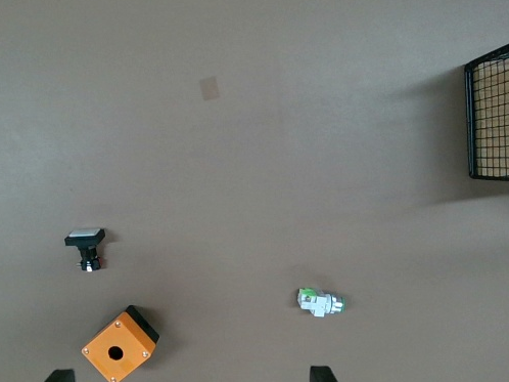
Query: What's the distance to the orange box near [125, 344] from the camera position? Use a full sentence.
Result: In camera coordinates, the orange box near [125, 344] has a depth of 56.0 centimeters.
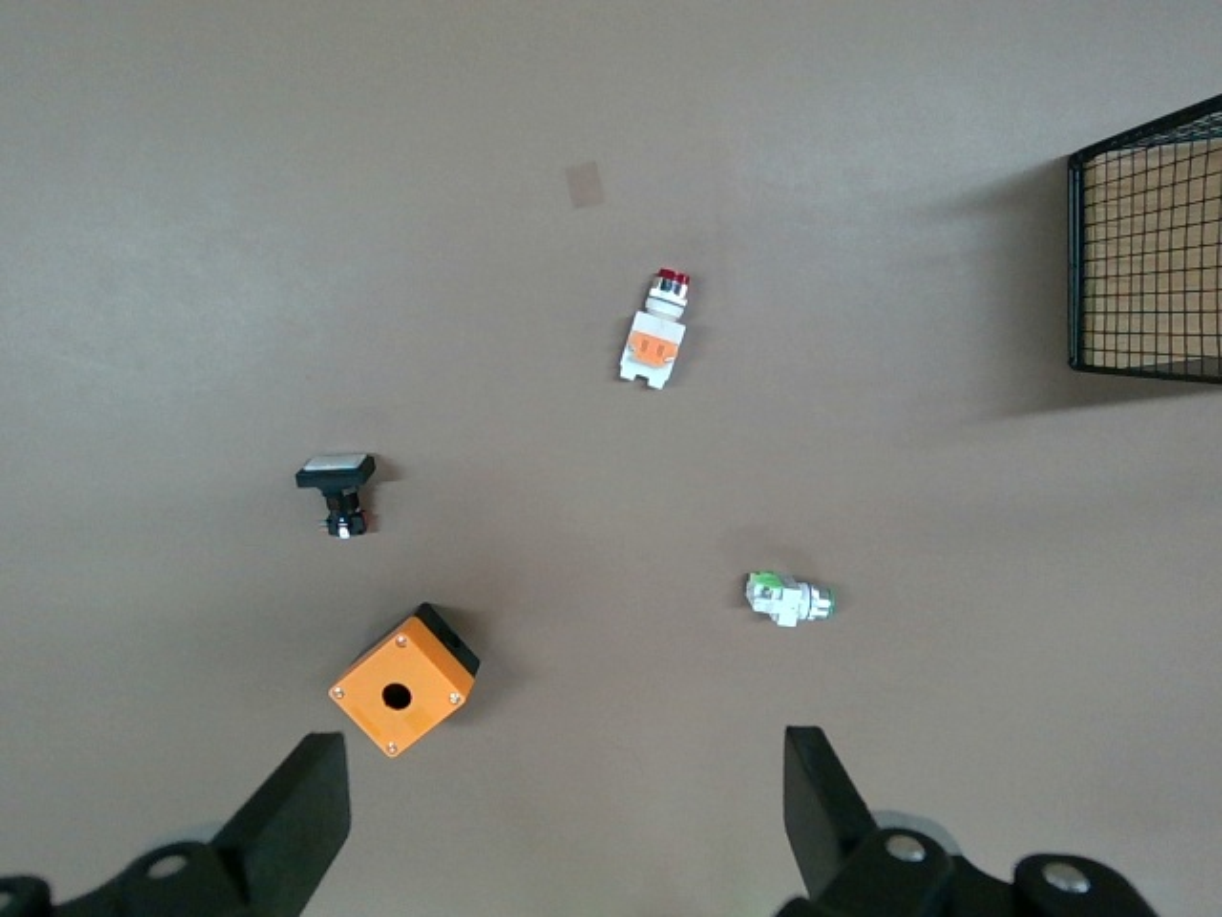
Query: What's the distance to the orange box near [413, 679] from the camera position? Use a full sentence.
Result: In camera coordinates, the orange box near [413, 679] has a depth of 54.0 centimeters.
